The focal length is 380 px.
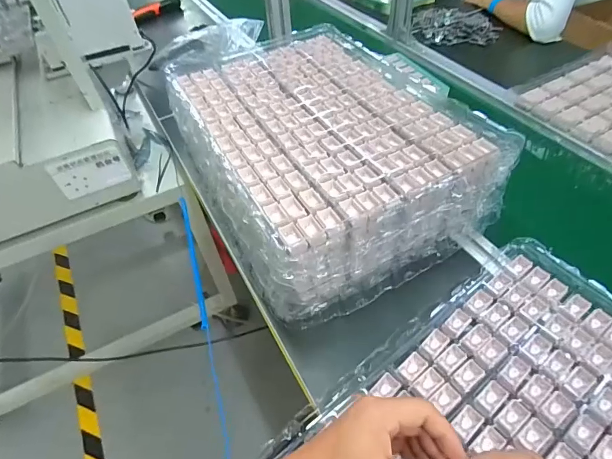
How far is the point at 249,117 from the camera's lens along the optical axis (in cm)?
59.3

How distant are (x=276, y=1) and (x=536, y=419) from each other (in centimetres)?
84.0

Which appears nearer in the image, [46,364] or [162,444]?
[162,444]

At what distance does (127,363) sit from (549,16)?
1.51 meters

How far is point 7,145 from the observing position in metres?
0.66

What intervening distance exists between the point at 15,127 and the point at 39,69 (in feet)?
0.81

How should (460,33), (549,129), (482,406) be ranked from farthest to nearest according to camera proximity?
(460,33), (549,129), (482,406)

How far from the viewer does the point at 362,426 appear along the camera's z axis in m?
0.28

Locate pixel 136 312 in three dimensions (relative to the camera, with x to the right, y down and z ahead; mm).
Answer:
(-696, 339, 1550)

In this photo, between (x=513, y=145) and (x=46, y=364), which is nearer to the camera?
(x=513, y=145)

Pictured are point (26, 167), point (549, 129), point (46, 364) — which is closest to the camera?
point (26, 167)

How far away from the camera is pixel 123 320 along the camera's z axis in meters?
1.53

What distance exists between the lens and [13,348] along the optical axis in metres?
1.33

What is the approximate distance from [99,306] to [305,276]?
1380mm

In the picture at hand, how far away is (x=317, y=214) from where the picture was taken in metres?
0.44

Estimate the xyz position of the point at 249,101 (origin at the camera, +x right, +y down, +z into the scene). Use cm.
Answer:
(-9.3, -21.2, 62.3)

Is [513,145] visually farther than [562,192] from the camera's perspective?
No

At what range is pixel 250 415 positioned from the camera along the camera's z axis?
3.649 feet

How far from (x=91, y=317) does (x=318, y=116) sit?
1.36 meters

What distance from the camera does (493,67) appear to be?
1.09 meters

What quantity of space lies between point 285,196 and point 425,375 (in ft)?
0.89

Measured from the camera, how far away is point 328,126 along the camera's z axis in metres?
0.56

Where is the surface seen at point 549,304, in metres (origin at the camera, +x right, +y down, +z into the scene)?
(0.308, 0.095, 0.478)
